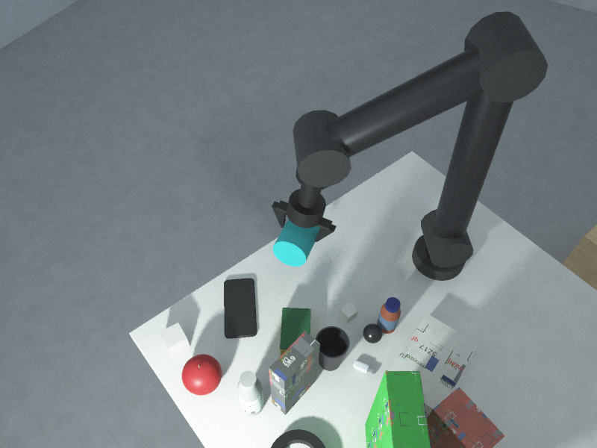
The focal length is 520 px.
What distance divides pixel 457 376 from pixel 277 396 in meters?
0.366

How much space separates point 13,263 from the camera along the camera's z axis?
215.8cm

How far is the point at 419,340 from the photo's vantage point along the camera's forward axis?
3.572 feet

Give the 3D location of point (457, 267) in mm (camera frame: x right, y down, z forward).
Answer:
(368, 101, 1198)

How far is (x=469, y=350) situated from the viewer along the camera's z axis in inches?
42.39

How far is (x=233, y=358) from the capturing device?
43.15 inches

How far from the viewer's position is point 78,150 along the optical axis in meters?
2.561

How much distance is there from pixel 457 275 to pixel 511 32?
0.614 meters

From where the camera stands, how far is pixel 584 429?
3.327ft

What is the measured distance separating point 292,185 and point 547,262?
1369 mm

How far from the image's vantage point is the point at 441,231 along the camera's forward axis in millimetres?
1120

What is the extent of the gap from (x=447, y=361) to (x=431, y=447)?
0.181 meters

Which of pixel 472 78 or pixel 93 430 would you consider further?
pixel 93 430

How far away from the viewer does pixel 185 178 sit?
8.050 feet

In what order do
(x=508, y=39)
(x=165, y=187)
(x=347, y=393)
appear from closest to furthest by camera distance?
(x=508, y=39) → (x=347, y=393) → (x=165, y=187)

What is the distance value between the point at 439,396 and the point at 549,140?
2.053 metres

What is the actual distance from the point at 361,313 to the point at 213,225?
1255 millimetres

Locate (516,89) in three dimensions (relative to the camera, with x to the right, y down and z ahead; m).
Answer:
(0.330, -0.204, 0.787)

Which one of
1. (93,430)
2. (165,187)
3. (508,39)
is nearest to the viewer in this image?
(508,39)

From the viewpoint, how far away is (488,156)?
3.042 ft

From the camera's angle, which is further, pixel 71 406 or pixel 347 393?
pixel 71 406

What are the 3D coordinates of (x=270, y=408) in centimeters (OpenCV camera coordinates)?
(-5.6, 36.8, 103.2)
